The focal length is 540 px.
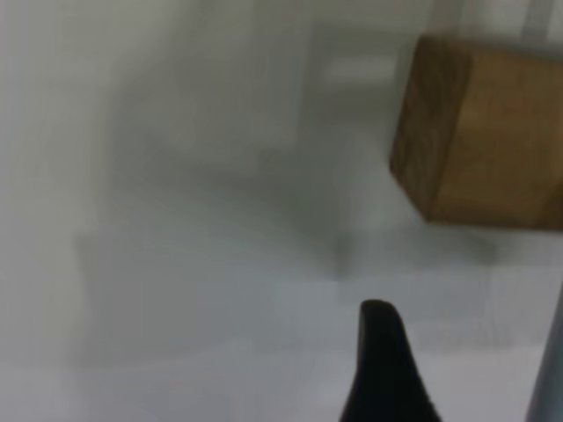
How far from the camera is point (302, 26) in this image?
5.26 inches

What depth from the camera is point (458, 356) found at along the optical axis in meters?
0.181

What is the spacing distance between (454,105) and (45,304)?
0.128m

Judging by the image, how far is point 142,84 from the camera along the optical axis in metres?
0.137

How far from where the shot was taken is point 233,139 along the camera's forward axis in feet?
0.474

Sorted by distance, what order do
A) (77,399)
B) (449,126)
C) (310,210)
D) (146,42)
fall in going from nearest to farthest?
(449,126)
(146,42)
(310,210)
(77,399)

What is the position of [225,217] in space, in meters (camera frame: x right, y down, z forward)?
(-0.018, 0.000, 0.154)

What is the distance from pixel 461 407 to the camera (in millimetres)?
191

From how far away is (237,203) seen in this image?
0.152 metres

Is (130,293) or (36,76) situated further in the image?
(130,293)

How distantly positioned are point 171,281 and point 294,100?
0.214 ft

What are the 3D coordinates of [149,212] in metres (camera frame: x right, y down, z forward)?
(-0.039, -0.001, 0.152)

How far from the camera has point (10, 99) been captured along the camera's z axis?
13.6cm

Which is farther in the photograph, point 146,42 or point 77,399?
point 77,399

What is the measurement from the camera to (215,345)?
17.2cm

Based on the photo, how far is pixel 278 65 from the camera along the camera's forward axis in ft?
0.450

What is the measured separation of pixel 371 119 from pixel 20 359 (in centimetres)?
12.9

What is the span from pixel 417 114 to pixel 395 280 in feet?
0.192

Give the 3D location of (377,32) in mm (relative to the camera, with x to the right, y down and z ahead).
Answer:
(22, -46, 135)

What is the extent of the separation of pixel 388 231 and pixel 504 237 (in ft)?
0.117

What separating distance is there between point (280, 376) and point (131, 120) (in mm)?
96

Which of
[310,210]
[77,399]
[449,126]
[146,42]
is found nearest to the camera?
[449,126]
